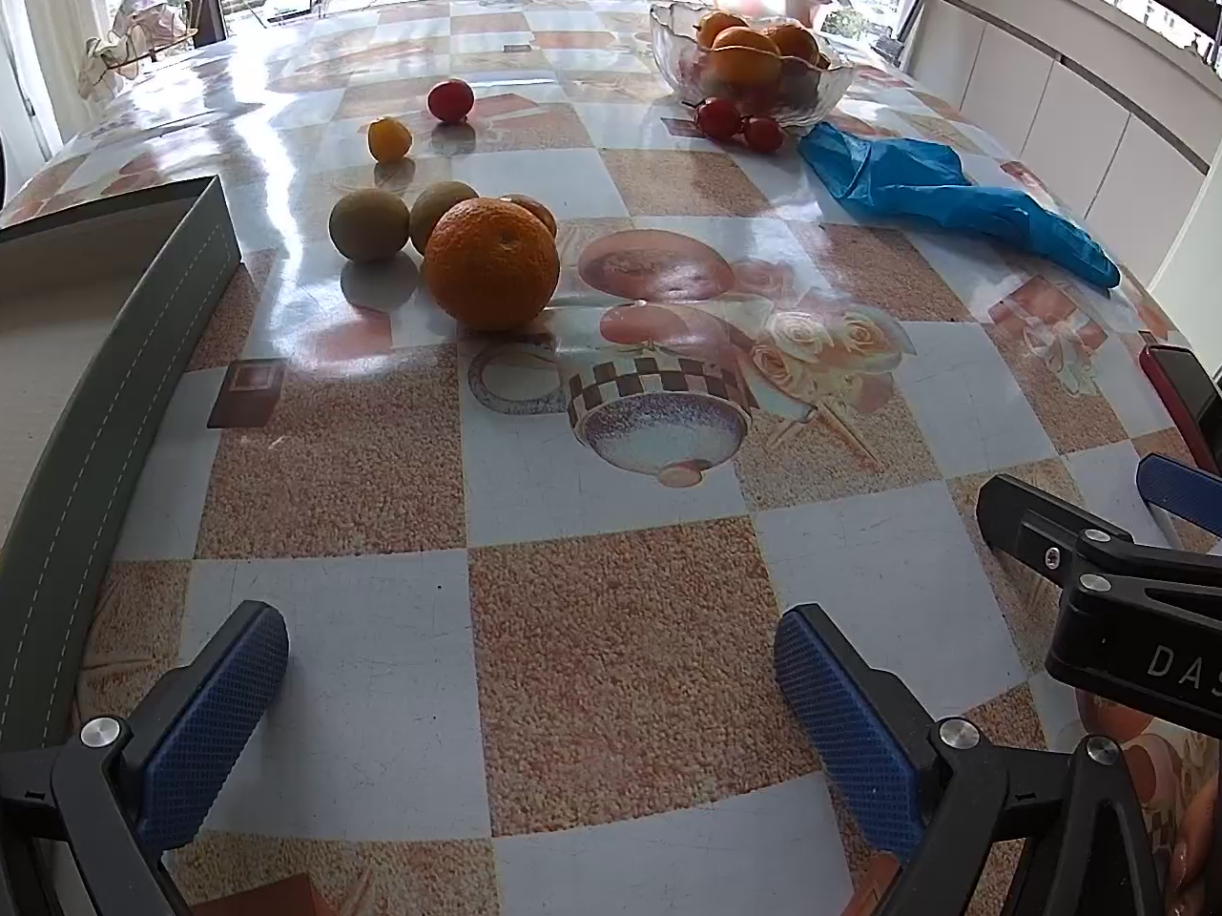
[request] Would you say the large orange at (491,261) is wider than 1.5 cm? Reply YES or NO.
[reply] YES
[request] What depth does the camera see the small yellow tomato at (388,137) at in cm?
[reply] 22.9 cm
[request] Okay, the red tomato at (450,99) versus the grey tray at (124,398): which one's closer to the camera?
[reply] the grey tray
